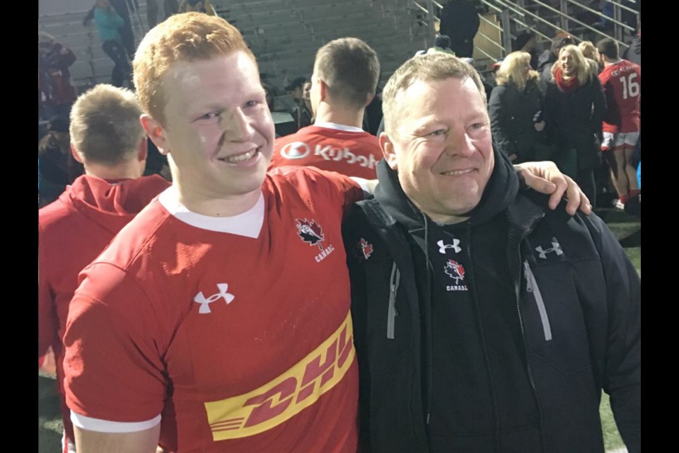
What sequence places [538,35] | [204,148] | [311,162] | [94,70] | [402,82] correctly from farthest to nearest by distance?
1. [538,35]
2. [94,70]
3. [311,162]
4. [402,82]
5. [204,148]

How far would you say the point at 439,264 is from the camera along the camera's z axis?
126cm

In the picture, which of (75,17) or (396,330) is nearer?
(396,330)

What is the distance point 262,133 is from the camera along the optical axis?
114cm

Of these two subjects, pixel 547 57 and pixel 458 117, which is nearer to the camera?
pixel 458 117

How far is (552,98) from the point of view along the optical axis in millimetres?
4137

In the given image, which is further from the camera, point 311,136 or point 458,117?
point 311,136

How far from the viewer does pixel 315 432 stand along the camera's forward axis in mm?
1190

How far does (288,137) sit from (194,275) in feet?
4.37

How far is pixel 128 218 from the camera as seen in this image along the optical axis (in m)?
1.62

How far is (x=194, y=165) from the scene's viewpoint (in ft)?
3.63

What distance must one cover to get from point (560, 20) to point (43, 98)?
9.05 feet

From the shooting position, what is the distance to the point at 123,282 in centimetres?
99

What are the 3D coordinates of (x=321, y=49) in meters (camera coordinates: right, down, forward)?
(-0.07, -0.71, 2.42)

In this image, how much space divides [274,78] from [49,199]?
4.80 feet

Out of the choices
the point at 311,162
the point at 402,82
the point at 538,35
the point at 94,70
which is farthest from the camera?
the point at 538,35

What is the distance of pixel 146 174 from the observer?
274cm

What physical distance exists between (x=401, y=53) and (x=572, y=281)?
7.79ft

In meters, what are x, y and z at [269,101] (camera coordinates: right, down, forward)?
(-0.35, -0.63, 3.04)

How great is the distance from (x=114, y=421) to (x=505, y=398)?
75 centimetres

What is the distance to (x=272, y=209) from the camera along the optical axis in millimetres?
1208

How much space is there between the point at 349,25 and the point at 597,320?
7.24 ft

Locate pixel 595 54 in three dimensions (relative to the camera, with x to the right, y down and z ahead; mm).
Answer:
(1786, -1198, 4227)
